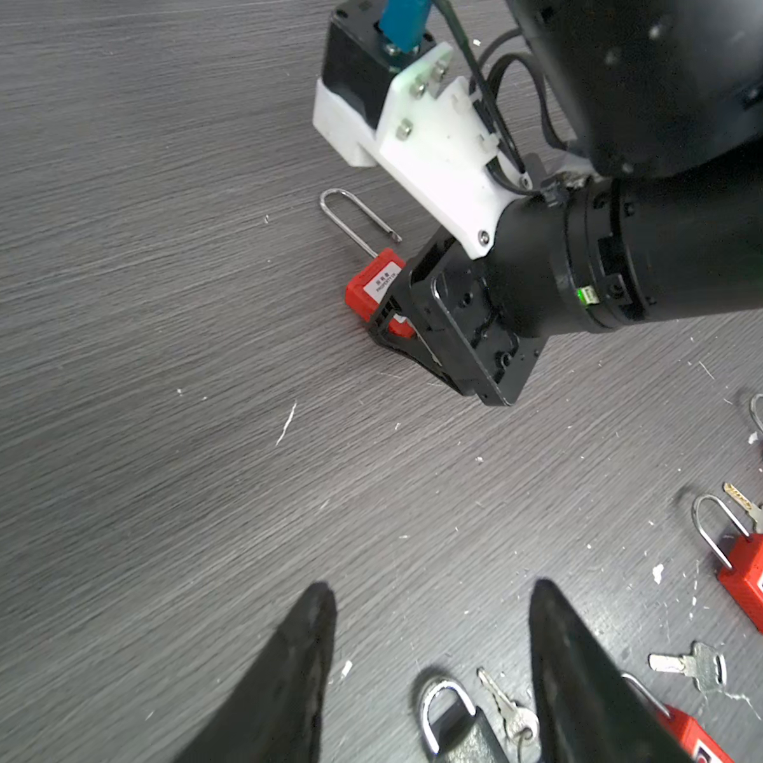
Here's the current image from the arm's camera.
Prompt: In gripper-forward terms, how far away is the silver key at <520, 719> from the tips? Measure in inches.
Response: 2.2 in more.

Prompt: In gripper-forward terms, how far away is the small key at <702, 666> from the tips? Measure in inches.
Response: 3.5 in more.

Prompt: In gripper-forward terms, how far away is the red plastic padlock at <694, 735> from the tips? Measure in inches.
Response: 2.1 in more.

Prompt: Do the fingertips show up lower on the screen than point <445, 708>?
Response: No.

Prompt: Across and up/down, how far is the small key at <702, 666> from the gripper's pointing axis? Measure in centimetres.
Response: The sideways and vertical offset from the gripper's axis to the small key at <702, 666> is 16.5 cm right and 17.7 cm down.

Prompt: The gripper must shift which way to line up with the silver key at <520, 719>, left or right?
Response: It's right for the silver key at <520, 719>.

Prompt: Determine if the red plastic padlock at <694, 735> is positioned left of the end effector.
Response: No

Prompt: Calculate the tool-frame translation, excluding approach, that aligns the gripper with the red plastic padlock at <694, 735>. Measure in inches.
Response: Move the gripper 5.5 in right and 6.8 in down.

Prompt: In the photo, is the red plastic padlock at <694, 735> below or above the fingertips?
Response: In the photo, the red plastic padlock at <694, 735> is below the fingertips.

